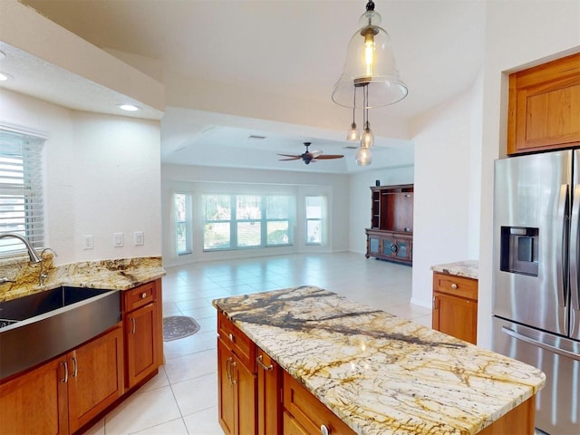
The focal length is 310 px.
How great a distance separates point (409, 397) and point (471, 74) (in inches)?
144

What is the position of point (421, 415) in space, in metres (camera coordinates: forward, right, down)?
(0.85, 0.36, 0.55)

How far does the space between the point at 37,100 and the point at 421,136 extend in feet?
14.3

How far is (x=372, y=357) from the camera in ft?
3.87

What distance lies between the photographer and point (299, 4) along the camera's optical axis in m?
2.29

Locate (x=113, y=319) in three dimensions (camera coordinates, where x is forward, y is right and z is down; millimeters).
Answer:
(2203, -1263, 731)

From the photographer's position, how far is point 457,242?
4.01 m

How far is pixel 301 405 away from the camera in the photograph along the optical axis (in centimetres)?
112

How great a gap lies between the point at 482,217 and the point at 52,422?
10.0 ft

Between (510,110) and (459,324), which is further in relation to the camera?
(459,324)

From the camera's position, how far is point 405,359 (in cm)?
117

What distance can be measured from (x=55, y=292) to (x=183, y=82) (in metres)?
2.12

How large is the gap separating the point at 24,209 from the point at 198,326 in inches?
86.6

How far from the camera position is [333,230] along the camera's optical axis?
9812mm

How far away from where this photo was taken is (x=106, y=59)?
6.95 ft

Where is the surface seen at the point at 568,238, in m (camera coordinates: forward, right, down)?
(1.78, 1.61, 0.12)

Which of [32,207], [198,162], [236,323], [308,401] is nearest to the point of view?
[308,401]

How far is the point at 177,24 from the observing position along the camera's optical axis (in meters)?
2.38

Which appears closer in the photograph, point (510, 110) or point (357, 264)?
point (510, 110)

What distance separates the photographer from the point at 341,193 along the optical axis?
9.91m

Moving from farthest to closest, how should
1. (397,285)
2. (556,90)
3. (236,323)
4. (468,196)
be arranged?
1. (397,285)
2. (468,196)
3. (556,90)
4. (236,323)

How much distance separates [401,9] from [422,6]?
0.16 metres

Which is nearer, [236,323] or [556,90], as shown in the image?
[236,323]
